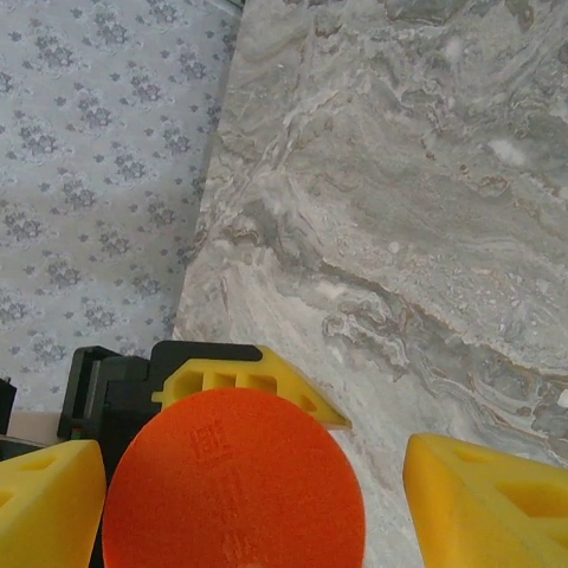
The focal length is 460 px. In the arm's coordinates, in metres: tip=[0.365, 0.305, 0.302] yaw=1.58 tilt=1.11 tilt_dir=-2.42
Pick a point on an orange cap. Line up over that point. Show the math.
Orange cap: pixel (232, 479)
Where the gripper would land: (254, 459)
Gap right in the picture: about 0.000 m
Gap up in the picture: about -0.003 m
Picture right, in the arm's axes = (cos(yaw), sin(yaw)) = (cos(1.58), sin(1.58)) = (-0.009, 1.000)
Picture up, in the arm's axes = (-sin(yaw), cos(yaw)) = (-1.000, -0.009)
Move = gap right * picture right + gap up * picture up = 0.000 * (-0.009, 1.000) + (-0.003) * (-1.000, -0.009) = (0.003, 0.000) m
New position = tip + move = (0.365, 0.305) + (0.003, 0.000) = (0.368, 0.305) m
Length of the move = sqrt(0.003^2 + 0.000^2) = 0.003 m
Already lined up (within 0.02 m)? 0.003 < 0.02, so yes
